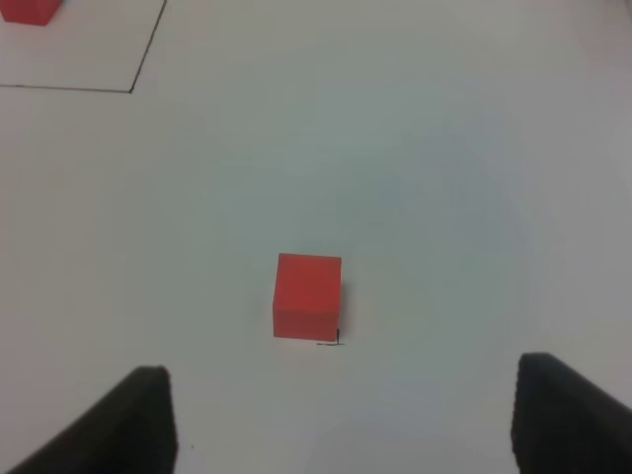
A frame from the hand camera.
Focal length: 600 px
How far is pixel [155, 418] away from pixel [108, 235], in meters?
0.344 meters
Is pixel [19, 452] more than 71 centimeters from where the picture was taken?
No
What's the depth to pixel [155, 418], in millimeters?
107 millimeters
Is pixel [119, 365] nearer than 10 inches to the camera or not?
No
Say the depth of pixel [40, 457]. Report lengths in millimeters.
85 millimeters
